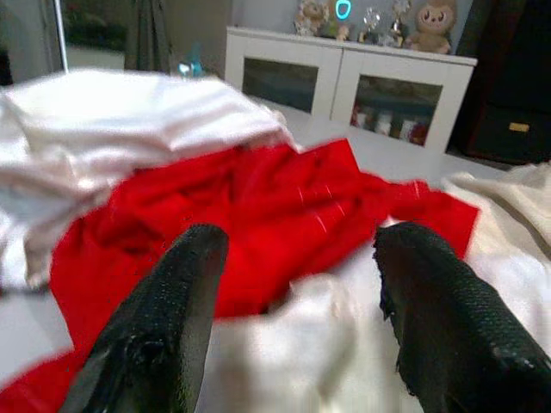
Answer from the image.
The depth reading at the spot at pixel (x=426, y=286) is 7.4 cm.
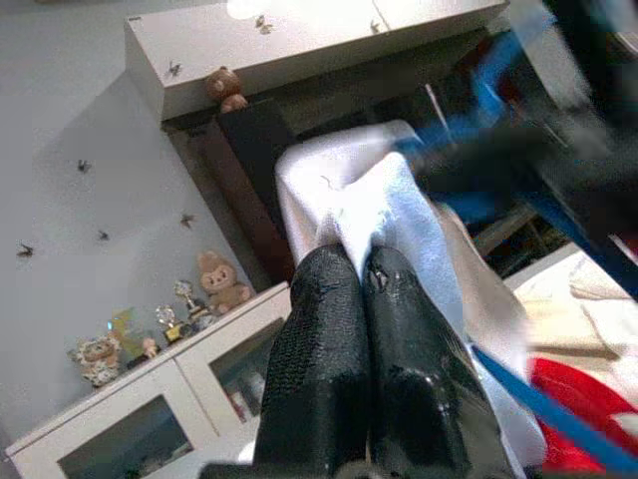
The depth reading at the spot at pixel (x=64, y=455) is 87.4 cm.
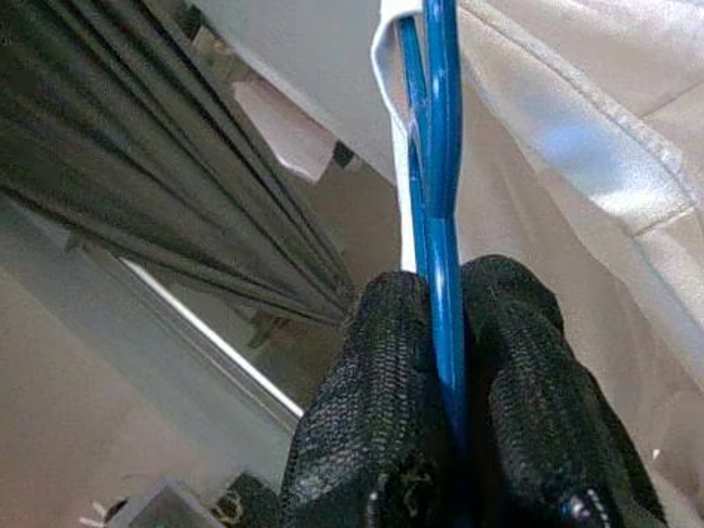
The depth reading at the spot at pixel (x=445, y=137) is 7.6 cm.
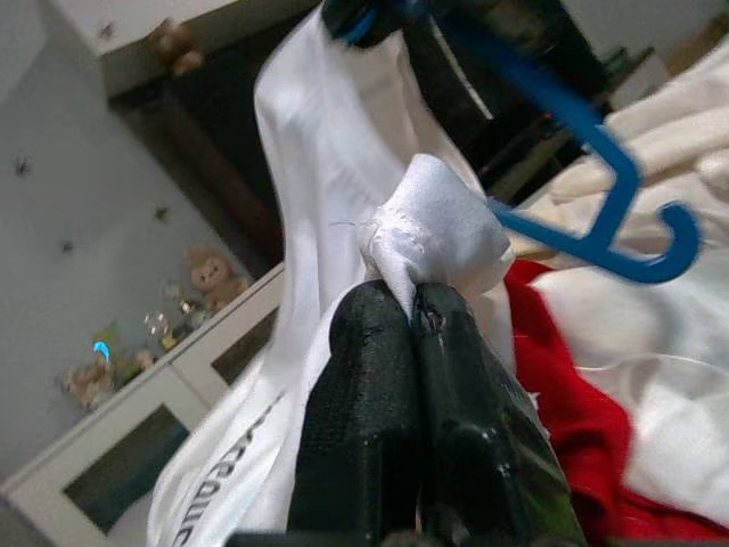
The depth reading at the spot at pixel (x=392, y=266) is 8.5 cm.
